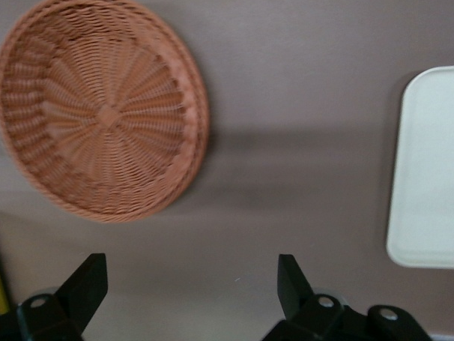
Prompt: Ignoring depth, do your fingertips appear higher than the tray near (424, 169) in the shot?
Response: no

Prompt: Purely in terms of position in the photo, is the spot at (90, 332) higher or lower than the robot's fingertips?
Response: lower

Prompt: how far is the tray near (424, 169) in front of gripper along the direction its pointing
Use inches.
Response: 8.4 inches

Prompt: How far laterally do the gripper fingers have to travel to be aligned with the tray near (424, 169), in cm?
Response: right by 28.3 centimetres

